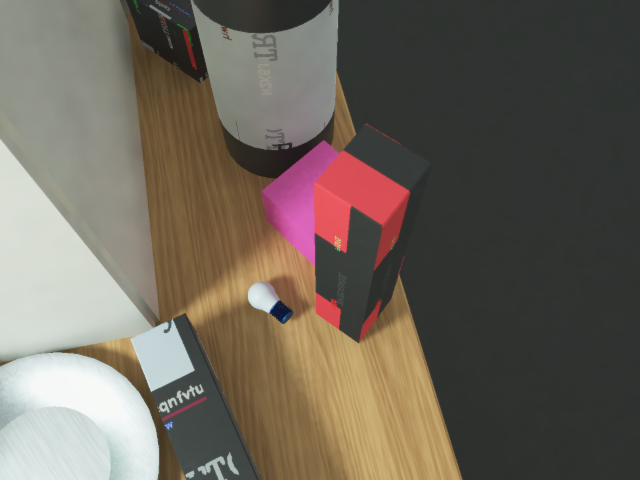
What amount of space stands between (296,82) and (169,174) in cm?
14.9

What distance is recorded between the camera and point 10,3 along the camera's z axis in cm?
24.9

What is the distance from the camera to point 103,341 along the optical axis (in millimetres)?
428

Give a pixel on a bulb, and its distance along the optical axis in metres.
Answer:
(269,301), 0.424 metres

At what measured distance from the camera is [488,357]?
1.061 meters

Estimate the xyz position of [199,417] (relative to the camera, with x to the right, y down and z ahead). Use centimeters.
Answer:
(-7.0, 10.3, 36.4)

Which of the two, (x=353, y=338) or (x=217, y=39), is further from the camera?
(x=353, y=338)

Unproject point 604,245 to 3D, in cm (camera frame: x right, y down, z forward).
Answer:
(52.1, 1.0, 114.9)

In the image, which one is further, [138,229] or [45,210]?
[138,229]

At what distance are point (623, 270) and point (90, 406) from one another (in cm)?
100.4

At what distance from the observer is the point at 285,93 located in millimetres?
393

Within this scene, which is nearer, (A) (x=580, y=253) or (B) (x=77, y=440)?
(B) (x=77, y=440)

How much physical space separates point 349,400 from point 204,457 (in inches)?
4.10

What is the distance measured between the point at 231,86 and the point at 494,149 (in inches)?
36.86

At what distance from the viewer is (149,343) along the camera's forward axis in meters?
0.382

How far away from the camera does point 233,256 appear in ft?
1.497

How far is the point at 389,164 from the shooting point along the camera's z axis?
27.9 cm

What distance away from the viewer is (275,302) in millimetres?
425
